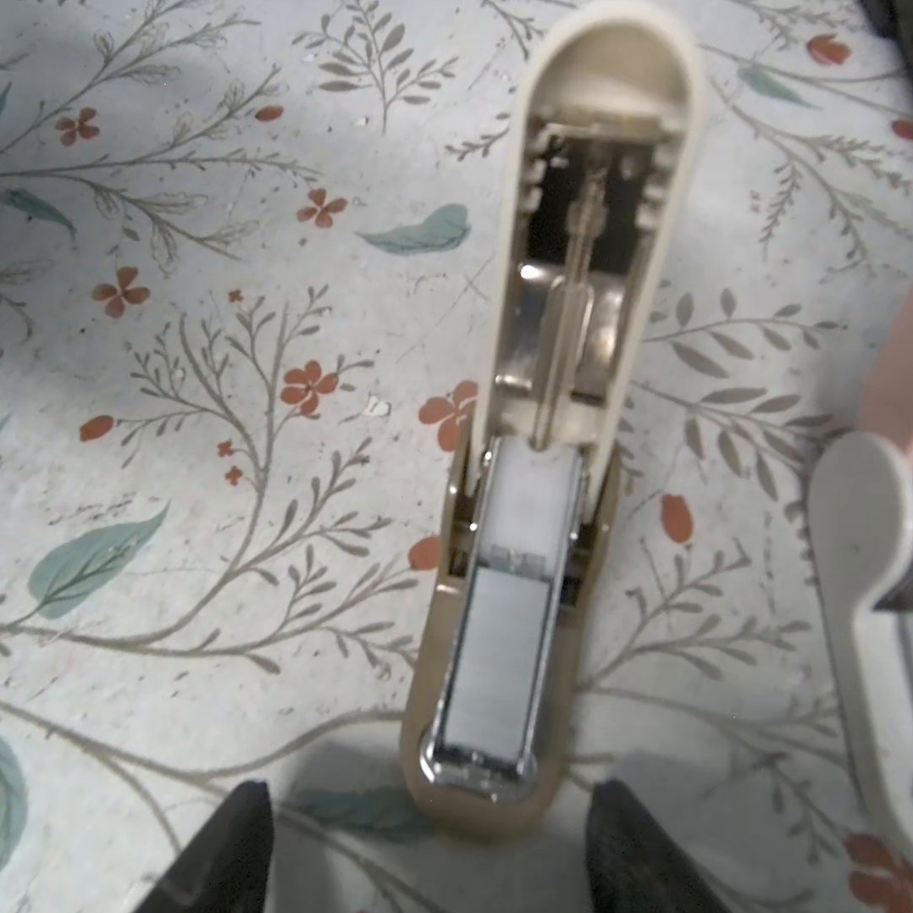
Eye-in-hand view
Query: pointing at the cream stapler at (609,94): required horizontal and vertical move
Result: Roughly 2.2 cm right and 9.6 cm up.
Query: tcp to the cream stapler at (609,94) along the approach axis, how far
Result: 1.5 cm or so.
